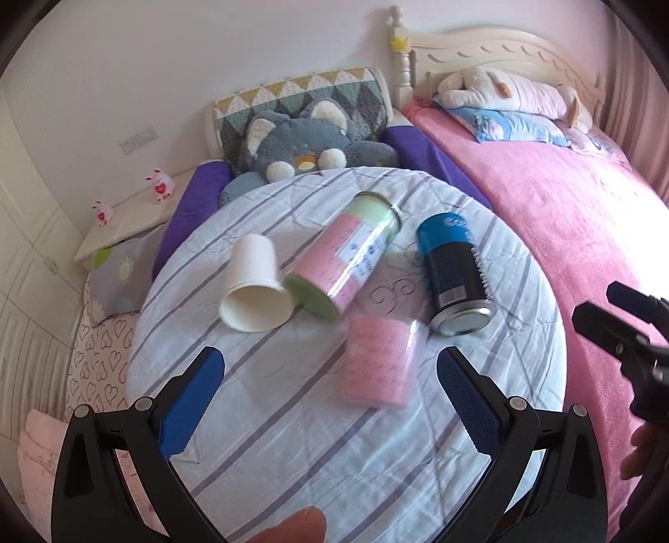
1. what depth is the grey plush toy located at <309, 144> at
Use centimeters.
That's 79.9 cm.
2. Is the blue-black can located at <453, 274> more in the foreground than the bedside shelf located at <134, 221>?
yes
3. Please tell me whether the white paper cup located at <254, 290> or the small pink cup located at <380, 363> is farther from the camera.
Farther: the white paper cup
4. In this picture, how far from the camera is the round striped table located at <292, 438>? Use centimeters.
I'd say 19.7 cm.
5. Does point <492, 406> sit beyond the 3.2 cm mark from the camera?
yes
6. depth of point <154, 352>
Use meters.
It's roughly 0.266 m from the lens.
